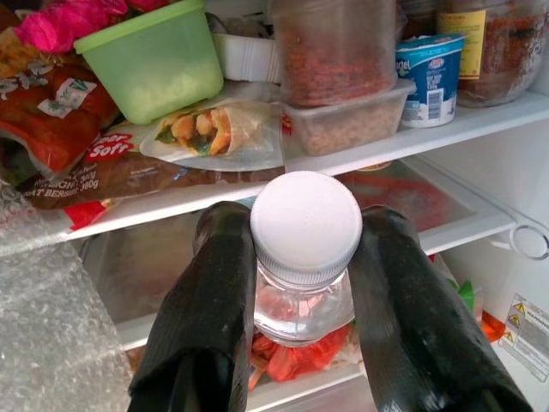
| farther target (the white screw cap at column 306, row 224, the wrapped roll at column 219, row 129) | The wrapped roll |
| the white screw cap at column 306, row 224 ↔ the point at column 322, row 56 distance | 247mm |
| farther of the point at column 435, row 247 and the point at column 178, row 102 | The point at column 435, row 247 |
